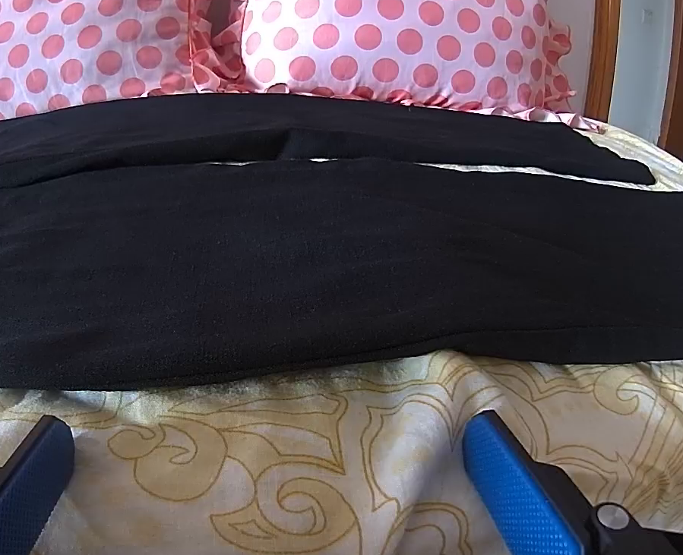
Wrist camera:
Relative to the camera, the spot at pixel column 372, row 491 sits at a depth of 9.7 cm.
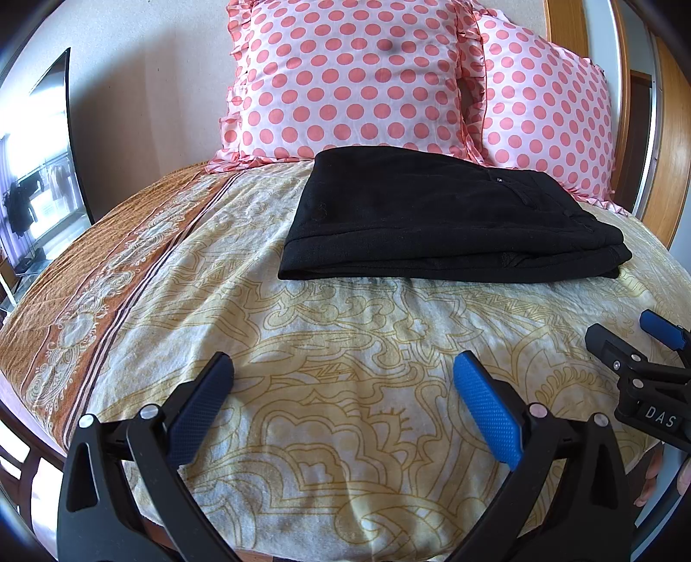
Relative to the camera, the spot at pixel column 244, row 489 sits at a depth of 7.0 cm.
